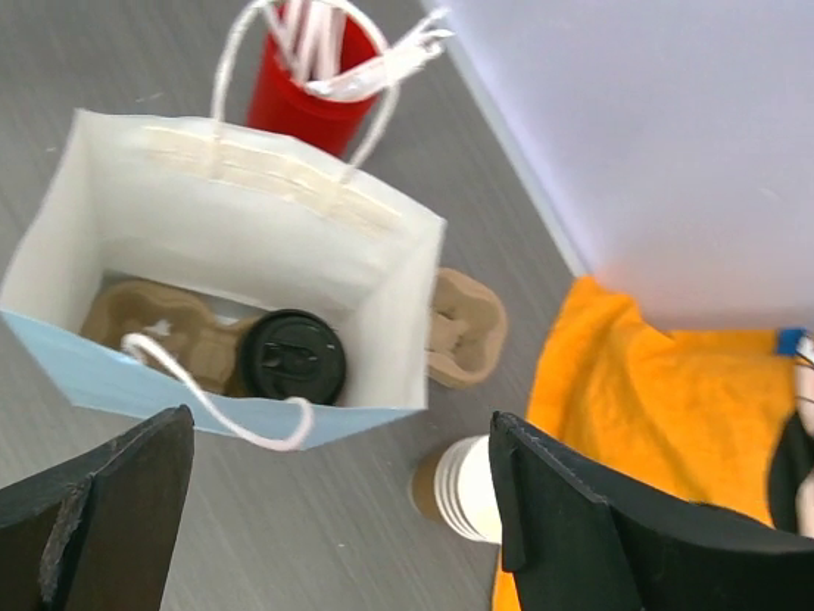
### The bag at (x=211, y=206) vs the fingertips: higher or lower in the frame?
higher

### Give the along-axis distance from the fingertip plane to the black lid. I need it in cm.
19.9

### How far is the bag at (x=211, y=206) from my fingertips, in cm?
27.1

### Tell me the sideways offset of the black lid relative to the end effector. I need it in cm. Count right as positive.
-4.3

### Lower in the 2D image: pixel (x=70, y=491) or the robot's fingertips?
pixel (x=70, y=491)

